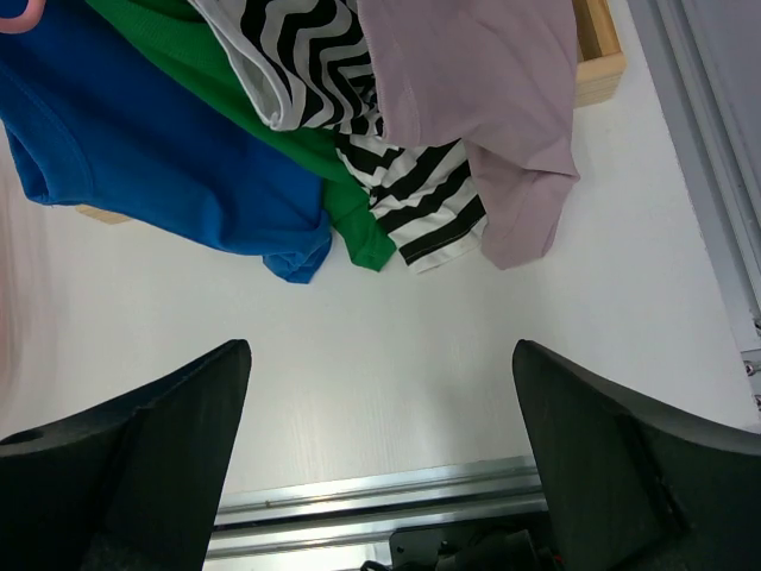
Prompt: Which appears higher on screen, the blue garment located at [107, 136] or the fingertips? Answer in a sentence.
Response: In the picture, the blue garment located at [107, 136] appears higher than the fingertips.

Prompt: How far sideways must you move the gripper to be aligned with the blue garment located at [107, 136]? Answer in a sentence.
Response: I need to move sideways to line up with the blue garment, and the move is 16.6 cm to the left.

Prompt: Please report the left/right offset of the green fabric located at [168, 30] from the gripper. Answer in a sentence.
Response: Centering the tool tip on the green fabric calls for a sideways translation of 10.8 cm to the left.

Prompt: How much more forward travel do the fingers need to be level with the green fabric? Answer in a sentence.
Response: To be level with the green fabric, the gripper must still advance 17.2 cm.

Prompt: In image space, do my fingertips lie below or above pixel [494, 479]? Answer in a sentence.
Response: In the image, the fingertips are above pixel [494, 479].

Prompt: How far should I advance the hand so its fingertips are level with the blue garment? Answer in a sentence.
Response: The forward distance from the fingertips along the gripper's pointing direction to the blue garment is 17.1 cm.

